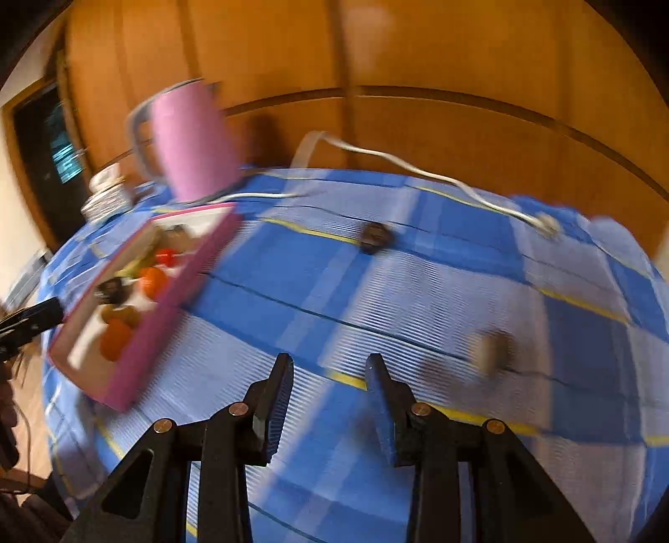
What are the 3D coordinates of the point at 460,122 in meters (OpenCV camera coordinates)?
(0.215, -0.278, 0.313)

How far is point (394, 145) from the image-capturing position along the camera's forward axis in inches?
15.61

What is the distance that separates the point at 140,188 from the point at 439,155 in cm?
96.4

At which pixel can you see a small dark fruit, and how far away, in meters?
[376,237], 0.258 meters

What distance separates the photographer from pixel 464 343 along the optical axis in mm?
183

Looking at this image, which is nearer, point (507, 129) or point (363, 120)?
point (507, 129)

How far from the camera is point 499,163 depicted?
0.327 metres

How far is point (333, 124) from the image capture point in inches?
16.19

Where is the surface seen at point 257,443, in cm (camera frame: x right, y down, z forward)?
(-2.1, 4.5, 6.5)

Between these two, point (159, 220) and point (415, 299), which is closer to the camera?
point (415, 299)

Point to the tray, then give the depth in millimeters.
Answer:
(167, 301), 218 millimeters

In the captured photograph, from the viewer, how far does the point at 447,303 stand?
212 millimetres

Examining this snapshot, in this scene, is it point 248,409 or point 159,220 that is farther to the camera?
point 159,220

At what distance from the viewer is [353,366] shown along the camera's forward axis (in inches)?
7.18

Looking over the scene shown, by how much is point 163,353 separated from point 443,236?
12.66 inches

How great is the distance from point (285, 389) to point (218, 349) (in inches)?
5.07

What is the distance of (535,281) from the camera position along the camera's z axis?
213mm

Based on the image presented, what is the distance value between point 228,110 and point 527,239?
0.639 m

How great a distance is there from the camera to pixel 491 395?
0.149 meters
